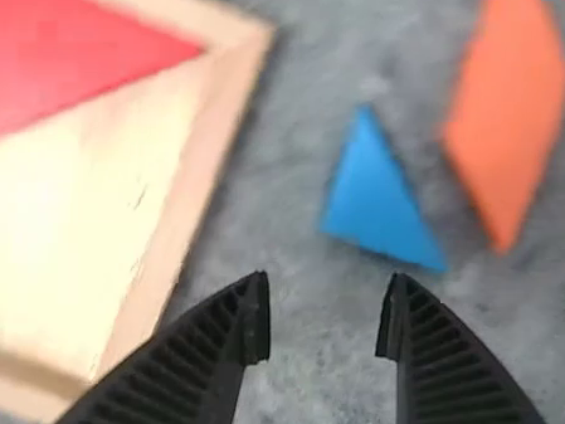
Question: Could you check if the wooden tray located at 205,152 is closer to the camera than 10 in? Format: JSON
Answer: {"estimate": true}

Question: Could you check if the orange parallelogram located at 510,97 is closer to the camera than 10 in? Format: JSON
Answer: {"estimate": true}

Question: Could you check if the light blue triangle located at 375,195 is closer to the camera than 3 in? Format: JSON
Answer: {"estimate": false}

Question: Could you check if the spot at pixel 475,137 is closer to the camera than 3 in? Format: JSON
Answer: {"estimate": false}

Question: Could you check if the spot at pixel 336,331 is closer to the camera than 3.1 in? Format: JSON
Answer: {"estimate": false}

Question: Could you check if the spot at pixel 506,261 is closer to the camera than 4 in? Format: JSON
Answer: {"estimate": false}

